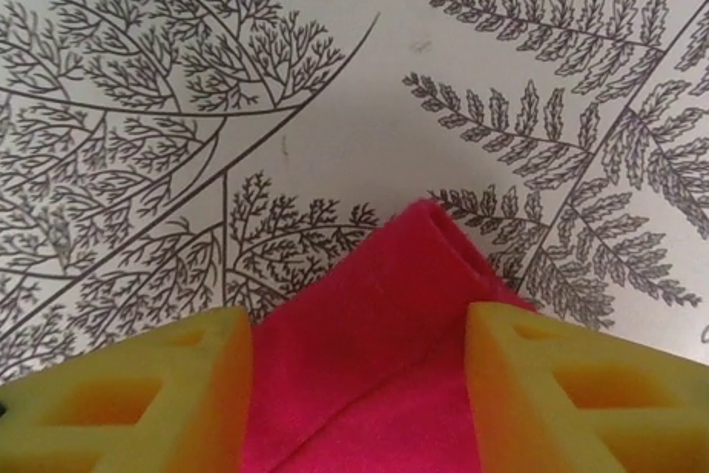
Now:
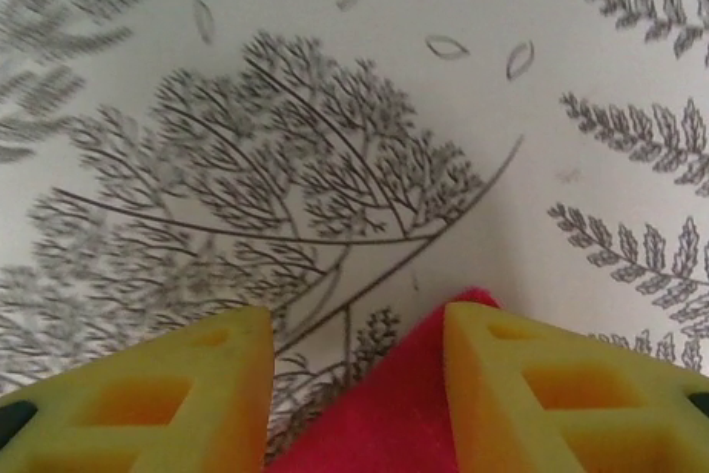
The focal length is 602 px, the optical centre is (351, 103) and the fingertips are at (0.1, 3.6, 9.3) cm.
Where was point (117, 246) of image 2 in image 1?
[21, 126]
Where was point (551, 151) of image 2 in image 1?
[405, 25]
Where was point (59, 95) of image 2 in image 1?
out of view
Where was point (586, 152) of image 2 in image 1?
[437, 25]
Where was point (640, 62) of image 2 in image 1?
out of view
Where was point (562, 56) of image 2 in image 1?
out of view
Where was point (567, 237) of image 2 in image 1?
[420, 102]
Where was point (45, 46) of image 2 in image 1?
out of view
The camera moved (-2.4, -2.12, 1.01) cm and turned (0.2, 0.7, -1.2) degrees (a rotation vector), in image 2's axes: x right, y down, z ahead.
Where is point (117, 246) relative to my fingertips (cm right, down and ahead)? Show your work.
Same point in image 1: (21, 126)
Lens distortion: small
Corrected for the turn = (21, 126) rotated by (-0.2, -0.7, 1.2) degrees = (11, 121)
Disparity in y = 121 − 246 = -125 px
Pixels from centre = 121 − 103 = 18 px
Depth = (focal length × move down − pixels from centre × move ahead) / disparity = (602 × (-2.12) − 18 × 1.01) / (-125) = (-1276.24 − 18.18) / (-125) = -1294.42 / (-125) = 10.4 cm
Right of the camera = (x − centre x) × depth / focal length = (117 − 351) × 10.4 / 602 = -4.0 cm
Down from the camera = (y − centre y) × depth / focal length = (246 − 103) × 10.4 / 602 = 2.5 cm
From the fingertips = (right, down, depth) − fingertips = (-4.0, 2.5, 10.4) − (0.1, 3.6, 9.3) = (-4.1, -1.1, 1.1) cm
Between the fingers? maybe
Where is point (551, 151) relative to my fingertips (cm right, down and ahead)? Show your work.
Same point in image 1: (405, 25)
Lens distortion: small
Corrected for the turn = (405, 25) rotated by (-0.2, -0.7, 1.2) degrees = (399, 28)
Disparity in x = 399 − 551 = -152 px
Pixels from centre = 399 − 351 = 48 px
Depth = (focal length × move right − pixels from centre × move ahead) / disparity = (602 × (-2.4) − 48 × 1.01) / (-152) = (-1444.8 − 48.48) / (-152) = -1493.28 / (-152) = 9.8 cm
Right of the camera = (x − centre x) × depth / focal length = (551 − 351) × 9.8 / 602 = 3.3 cm
Down from the camera = (y − centre y) × depth / focal length = (151 − 103) × 9.8 / 602 = 0.8 cm
From the fingertips = (right, down, depth) − fingertips = (3.3, 0.8, 9.8) − (0.1, 3.6, 9.3) = (3.2, -2.8, 0.5) cm
Between the fingers? no
